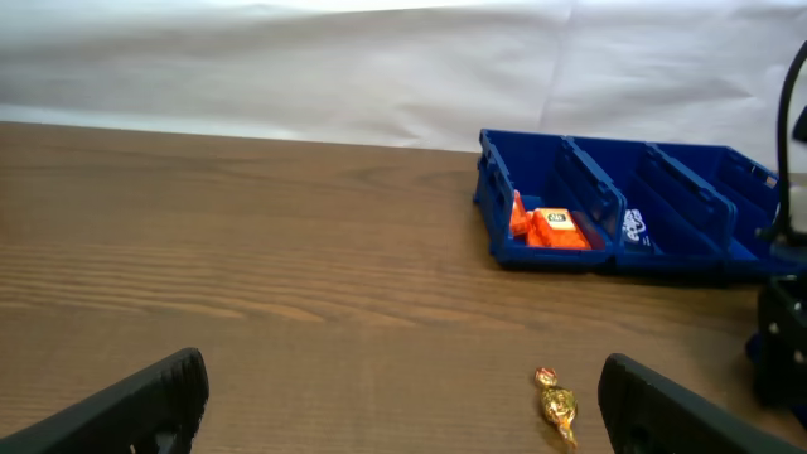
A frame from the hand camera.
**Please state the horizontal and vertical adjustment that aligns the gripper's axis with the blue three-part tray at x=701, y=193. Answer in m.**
right 0.266, then down 0.065

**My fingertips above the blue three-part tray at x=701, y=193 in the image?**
no

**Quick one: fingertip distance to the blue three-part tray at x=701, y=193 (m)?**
0.405

